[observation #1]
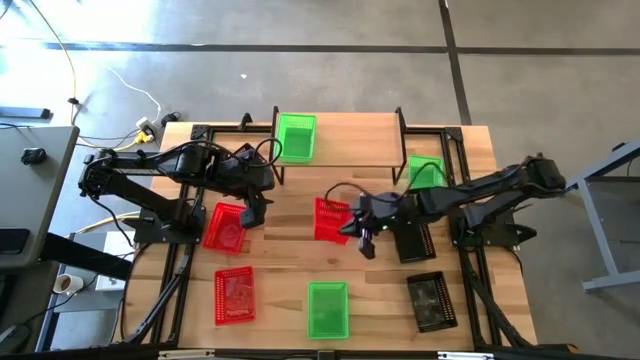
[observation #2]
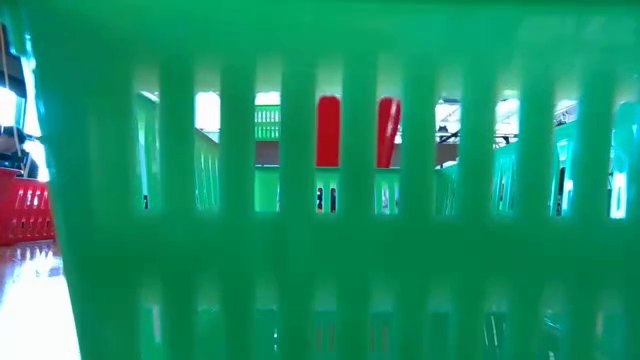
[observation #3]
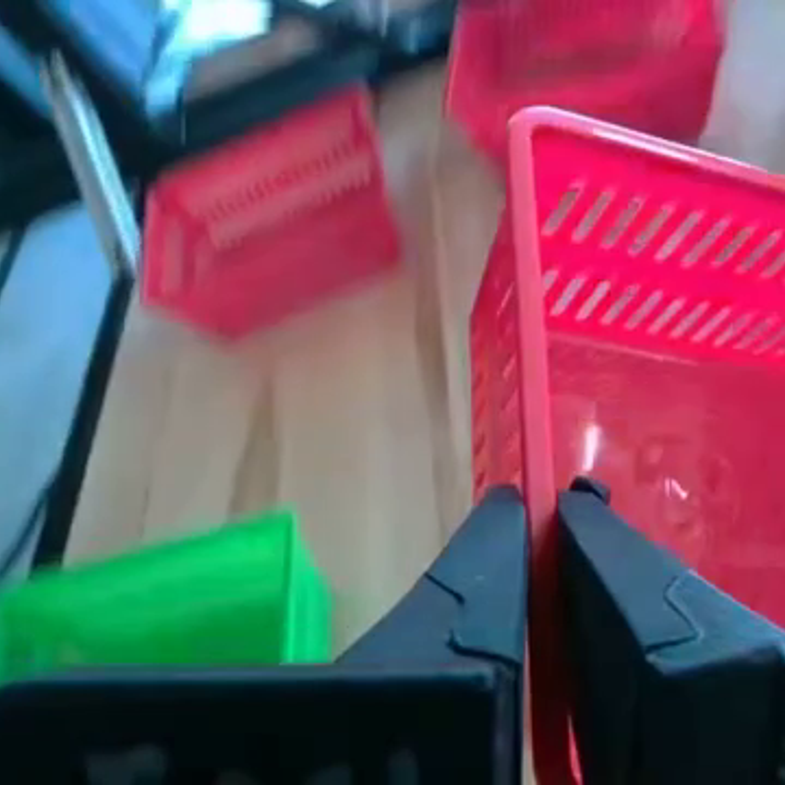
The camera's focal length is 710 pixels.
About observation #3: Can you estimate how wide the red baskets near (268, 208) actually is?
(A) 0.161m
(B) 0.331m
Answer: A
